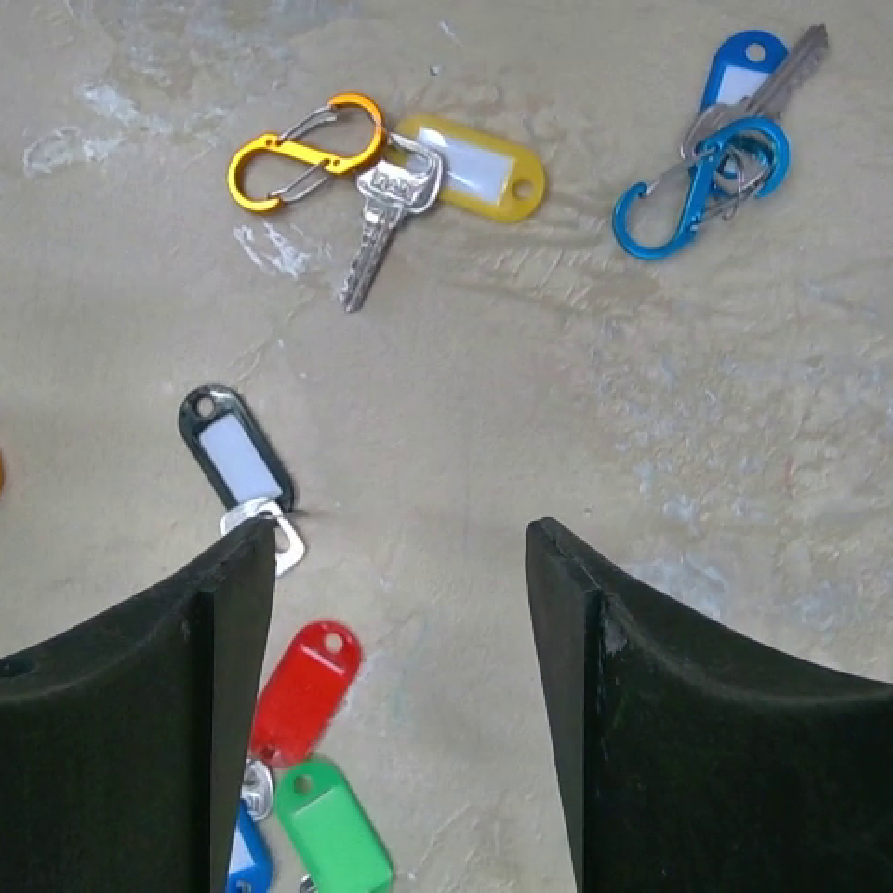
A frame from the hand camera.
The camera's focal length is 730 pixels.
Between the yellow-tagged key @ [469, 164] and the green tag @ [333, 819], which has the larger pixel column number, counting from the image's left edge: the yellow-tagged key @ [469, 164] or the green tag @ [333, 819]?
the yellow-tagged key
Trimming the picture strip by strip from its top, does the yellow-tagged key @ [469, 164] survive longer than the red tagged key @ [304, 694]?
no
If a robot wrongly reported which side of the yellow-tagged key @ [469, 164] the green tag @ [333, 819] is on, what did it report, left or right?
right
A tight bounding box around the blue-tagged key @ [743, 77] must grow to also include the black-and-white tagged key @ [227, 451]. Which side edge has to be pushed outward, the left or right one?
left
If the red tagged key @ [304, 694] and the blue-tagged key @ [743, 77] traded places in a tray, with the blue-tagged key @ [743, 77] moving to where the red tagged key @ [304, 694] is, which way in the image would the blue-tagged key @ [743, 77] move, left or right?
left
